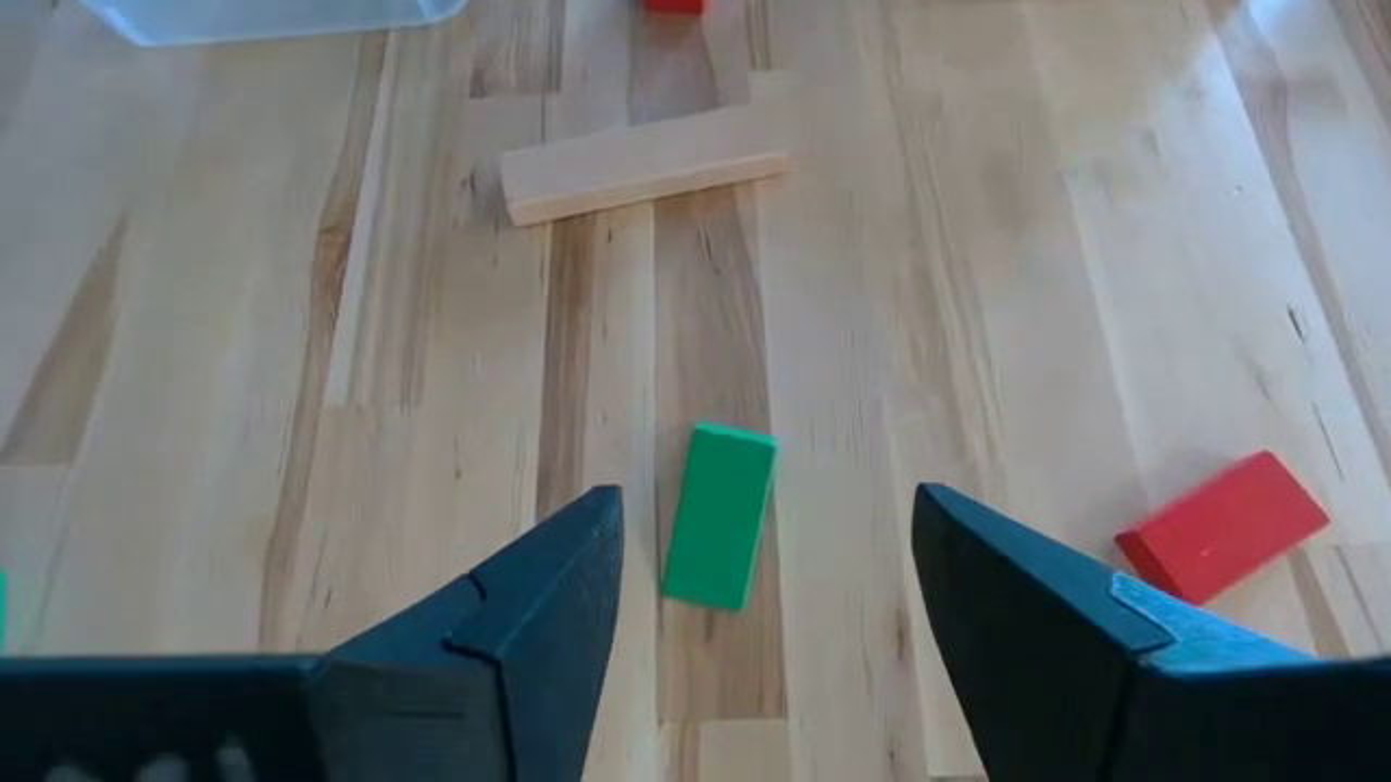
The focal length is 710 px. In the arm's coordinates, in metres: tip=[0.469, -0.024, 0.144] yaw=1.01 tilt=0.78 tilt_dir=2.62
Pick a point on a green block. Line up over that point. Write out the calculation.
Green block: pixel (711, 555)
Spot straight below the gripper: (757, 619)
Error right in the image ≈ -0.016 m
Error up in the image ≈ 0.020 m
Image right, in the arm's axes = (cos(yaw), sin(yaw)) = (cos(1.01), sin(1.01)) = (0.532, 0.847)
Image up, in the arm's axes = (-sin(yaw), cos(yaw)) = (-0.847, 0.532)
Move = error right × image right + error up × image up = -0.016 × (0.532, 0.847) + 0.020 × (-0.847, 0.532) = (-0.025, -0.003) m
Goal = tip + move = (0.469, -0.024) + (-0.025, -0.003) = (0.444, -0.027) m
Distance to move = √((-0.025)² + (-0.003)²) = 0.025 m
Lined up before the move (within 0.02 m)? 0.025 ≥ 0.02, so no
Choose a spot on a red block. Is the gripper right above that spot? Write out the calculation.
Red block: pixel (1248, 513)
Spot straight below the gripper: (757, 619)
Error right in the image ≈ 0.171 m
Error up in the image ≈ 0.033 m
Image right, in the arm's axes = (cos(yaw), sin(yaw)) = (cos(1.01), sin(1.01)) = (0.532, 0.847)
Image up, in the arm's axes = (-sin(yaw), cos(yaw)) = (-0.847, 0.532)
Move = error right × image right + error up × image up = 0.171 × (0.532, 0.847) + 0.033 × (-0.847, 0.532) = (0.063, 0.162) m
Goal = tip + move = (0.469, -0.024) + (0.063, 0.162) = (0.532, 0.138) m
Distance to move = √(0.063² + 0.162²) = 0.174 m
Lined up (within 0.02 m)? 0.174 ≥ 0.02, so no
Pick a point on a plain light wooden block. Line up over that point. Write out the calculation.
Plain light wooden block: pixel (635, 164)
Spot straight below the gripper: (757, 619)
Error right in the image ≈ -0.048 m
Error up in the image ≈ 0.184 m
Image right, in the arm's axes = (cos(yaw), sin(yaw)) = (cos(1.01), sin(1.01)) = (0.532, 0.847)
Image up, in the arm's axes = (-sin(yaw), cos(yaw)) = (-0.847, 0.532)
Move = error right × image right + error up × image up = -0.048 × (0.532, 0.847) + 0.184 × (-0.847, 0.532) = (-0.181, 0.057) m
Goal = tip + move = (0.469, -0.024) + (-0.181, 0.057) = (0.288, 0.033) m
Distance to move = √((-0.181)² + 0.057²) = 0.190 m
Lined up before the move (within 0.02 m)? 0.190 ≥ 0.02, so no
